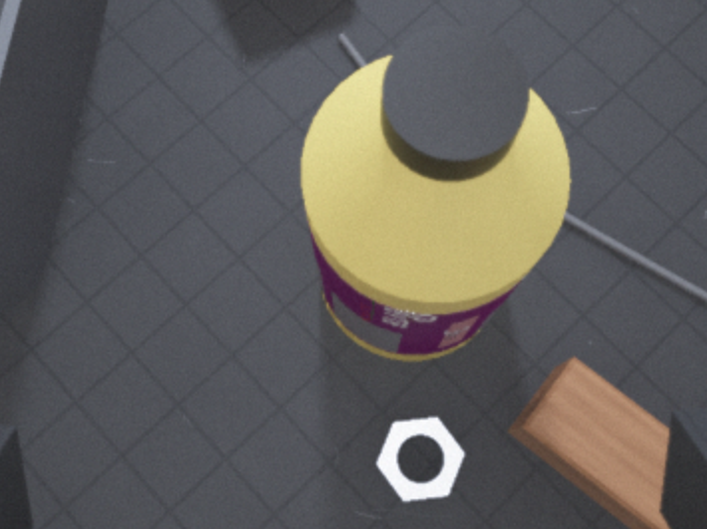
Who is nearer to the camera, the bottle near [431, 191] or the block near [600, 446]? The bottle.
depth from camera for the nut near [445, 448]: Approximately 0.297 meters.
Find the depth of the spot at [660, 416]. Approximately 0.313 meters.
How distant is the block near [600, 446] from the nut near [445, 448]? Approximately 0.051 meters.
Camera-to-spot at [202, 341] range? Approximately 0.320 meters.
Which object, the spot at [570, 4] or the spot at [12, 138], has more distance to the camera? The spot at [570, 4].
